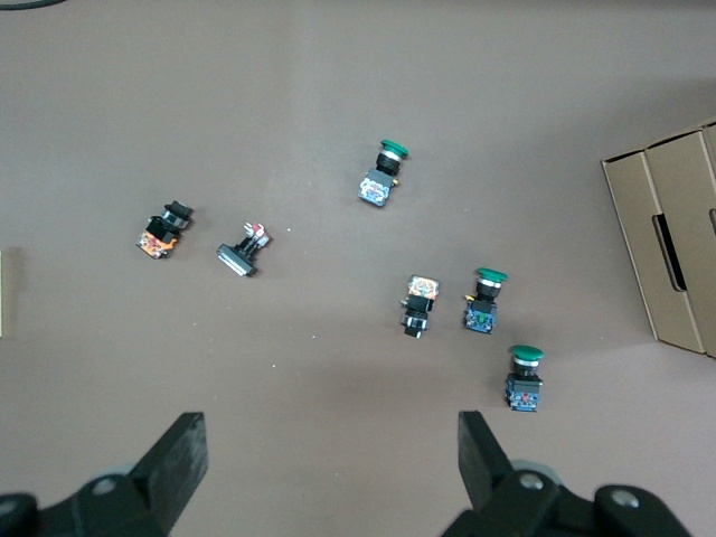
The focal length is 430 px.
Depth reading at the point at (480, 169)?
About 552 mm

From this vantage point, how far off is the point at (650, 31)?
About 531 mm

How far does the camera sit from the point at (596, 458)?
About 561 mm

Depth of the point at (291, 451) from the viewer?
About 587 mm

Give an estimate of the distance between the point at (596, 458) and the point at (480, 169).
About 406 mm

